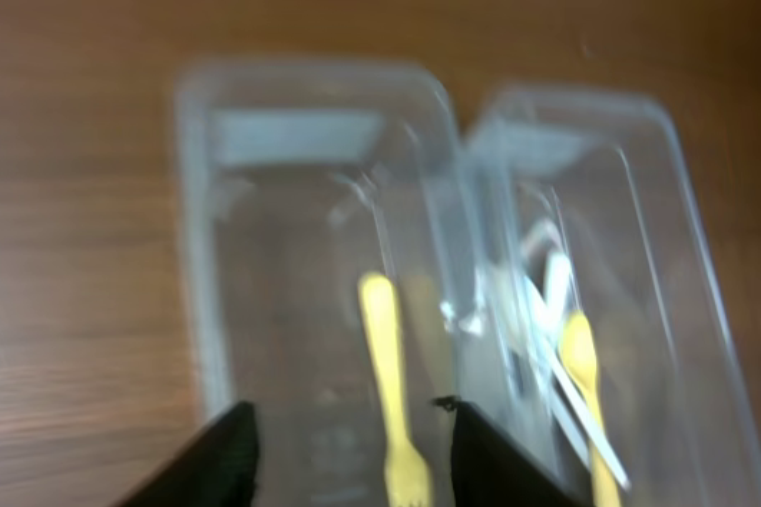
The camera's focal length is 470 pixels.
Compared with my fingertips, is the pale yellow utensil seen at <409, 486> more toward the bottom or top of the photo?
bottom
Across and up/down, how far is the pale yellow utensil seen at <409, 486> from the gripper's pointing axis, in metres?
right 0.031 m, down 0.172 m
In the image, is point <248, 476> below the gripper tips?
yes
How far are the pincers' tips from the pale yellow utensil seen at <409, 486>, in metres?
0.211 m
